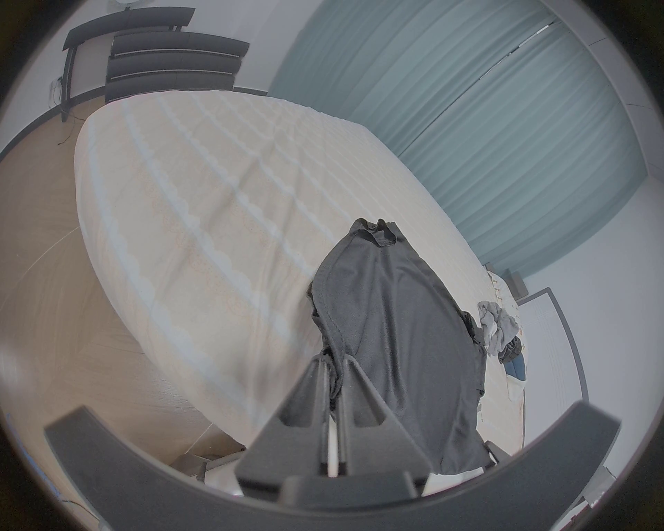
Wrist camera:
farther from camera: point 245,113 or point 178,245?
Answer: point 245,113
Which lies at a shorter distance from the camera: point 195,167 or point 463,329?
Answer: point 195,167
What's the 3D distance point 245,113 to point 188,316?
Answer: 44 cm
